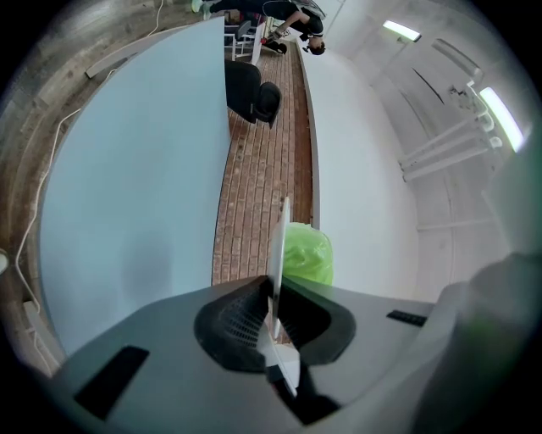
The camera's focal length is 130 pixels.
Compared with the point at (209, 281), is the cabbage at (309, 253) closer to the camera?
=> Yes.
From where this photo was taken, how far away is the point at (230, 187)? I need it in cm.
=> 83.4 cm.
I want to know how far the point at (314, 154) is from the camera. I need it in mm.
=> 917 mm.
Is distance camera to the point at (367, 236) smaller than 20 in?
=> No.
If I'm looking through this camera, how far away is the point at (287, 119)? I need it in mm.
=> 1043 mm.
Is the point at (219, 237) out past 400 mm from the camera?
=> Yes.
